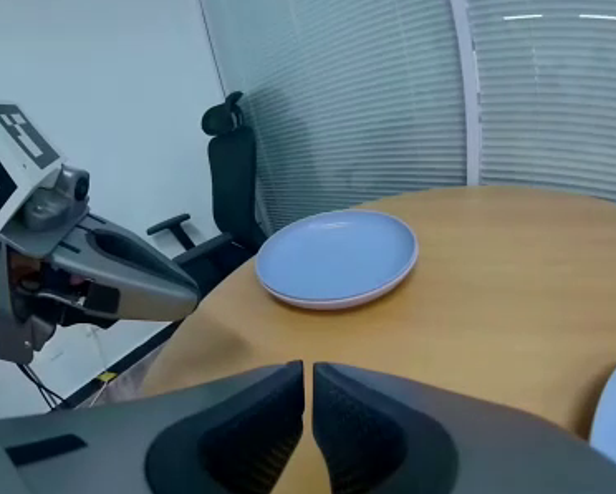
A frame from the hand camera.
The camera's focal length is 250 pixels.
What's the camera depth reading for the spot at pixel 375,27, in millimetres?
597 mm
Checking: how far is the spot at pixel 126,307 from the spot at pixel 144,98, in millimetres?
1409 mm
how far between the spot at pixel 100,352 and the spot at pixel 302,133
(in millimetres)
1692 mm
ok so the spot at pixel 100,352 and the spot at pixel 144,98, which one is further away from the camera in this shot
the spot at pixel 100,352
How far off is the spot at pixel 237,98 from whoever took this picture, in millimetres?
1005 mm
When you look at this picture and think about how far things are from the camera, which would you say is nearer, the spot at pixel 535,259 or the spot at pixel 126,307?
the spot at pixel 126,307
